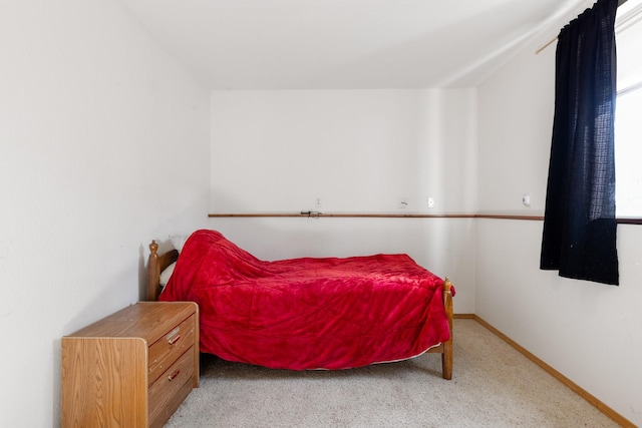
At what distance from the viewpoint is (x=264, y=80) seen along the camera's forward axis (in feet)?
9.48

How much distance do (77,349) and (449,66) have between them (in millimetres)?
3231

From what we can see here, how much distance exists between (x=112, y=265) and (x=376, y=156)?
247 cm

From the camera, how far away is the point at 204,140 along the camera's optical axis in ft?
9.81

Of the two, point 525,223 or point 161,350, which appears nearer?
point 161,350

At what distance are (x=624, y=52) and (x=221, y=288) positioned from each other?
2689 mm

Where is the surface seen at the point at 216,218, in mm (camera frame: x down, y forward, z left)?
(43, 3148, 1130)

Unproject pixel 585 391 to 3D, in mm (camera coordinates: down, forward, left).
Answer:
(1060, 1744, -1578)

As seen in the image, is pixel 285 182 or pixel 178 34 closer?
pixel 178 34

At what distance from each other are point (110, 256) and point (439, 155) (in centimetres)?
296

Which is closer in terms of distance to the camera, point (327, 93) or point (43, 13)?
point (43, 13)

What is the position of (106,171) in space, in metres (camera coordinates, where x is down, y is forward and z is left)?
(-0.23, 1.63, 1.19)

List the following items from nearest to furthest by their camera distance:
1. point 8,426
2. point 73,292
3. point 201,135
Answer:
point 8,426 < point 73,292 < point 201,135

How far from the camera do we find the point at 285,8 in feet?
6.02

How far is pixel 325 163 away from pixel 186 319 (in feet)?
6.63

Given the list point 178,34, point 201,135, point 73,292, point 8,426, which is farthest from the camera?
point 201,135

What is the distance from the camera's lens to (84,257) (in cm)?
148

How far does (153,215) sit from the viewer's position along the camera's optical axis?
6.84 feet

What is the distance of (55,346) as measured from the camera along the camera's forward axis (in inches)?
51.1

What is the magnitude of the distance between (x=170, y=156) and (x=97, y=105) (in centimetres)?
76

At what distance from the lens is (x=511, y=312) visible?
2455 millimetres

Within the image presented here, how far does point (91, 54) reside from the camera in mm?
1530

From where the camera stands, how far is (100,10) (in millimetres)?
1600
